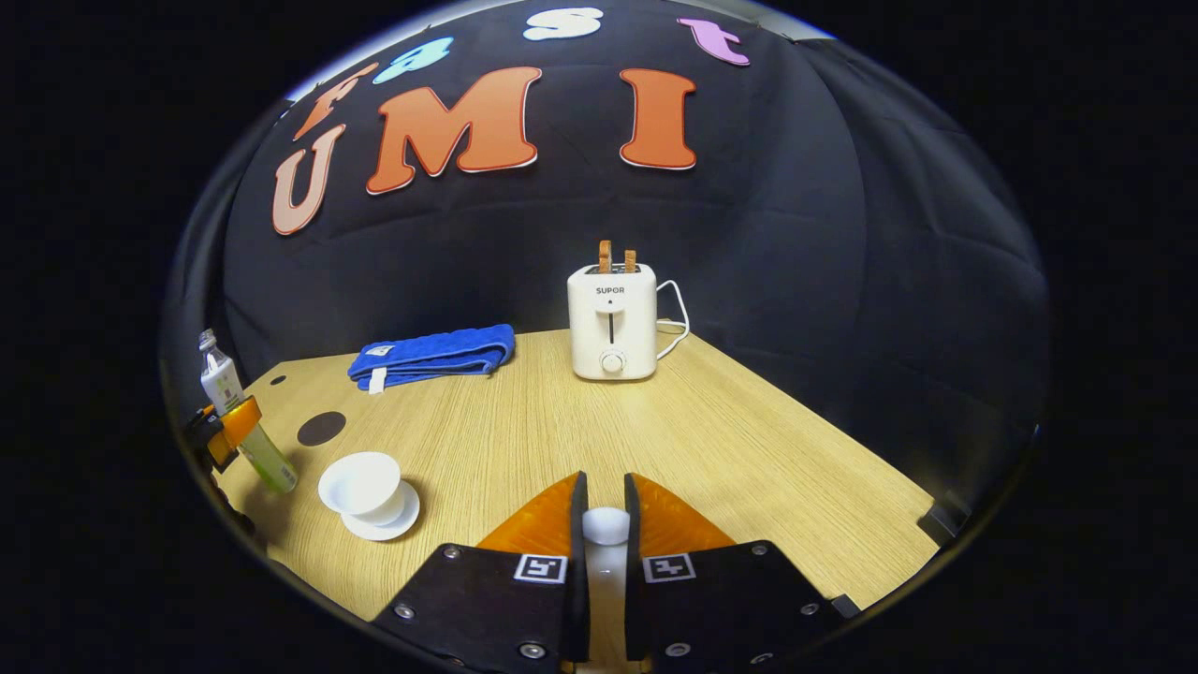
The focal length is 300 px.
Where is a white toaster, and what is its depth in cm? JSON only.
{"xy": [613, 298], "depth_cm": 40.7}
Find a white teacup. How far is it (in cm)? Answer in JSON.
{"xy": [376, 504], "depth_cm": 13.9}
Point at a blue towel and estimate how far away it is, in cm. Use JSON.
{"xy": [463, 352], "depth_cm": 51.6}
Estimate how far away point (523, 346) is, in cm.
61.8
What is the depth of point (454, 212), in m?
0.517
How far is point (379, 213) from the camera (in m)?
0.460
